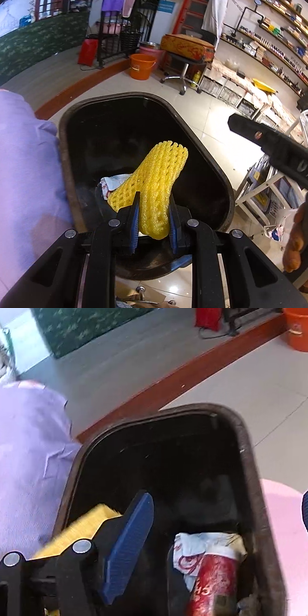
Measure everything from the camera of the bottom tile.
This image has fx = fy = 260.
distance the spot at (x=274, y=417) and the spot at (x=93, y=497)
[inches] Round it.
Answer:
Somewhere around 37 inches.
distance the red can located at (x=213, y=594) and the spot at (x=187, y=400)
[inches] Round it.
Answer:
Somewhere around 43 inches.
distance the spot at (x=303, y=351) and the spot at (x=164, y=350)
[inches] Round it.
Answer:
Somewhere around 33 inches.
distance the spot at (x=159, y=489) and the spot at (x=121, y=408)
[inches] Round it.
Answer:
Somewhere around 36 inches.
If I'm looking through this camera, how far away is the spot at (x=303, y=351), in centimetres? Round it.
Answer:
It's about 126 centimetres away.
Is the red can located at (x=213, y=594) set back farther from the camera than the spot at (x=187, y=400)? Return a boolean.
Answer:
false
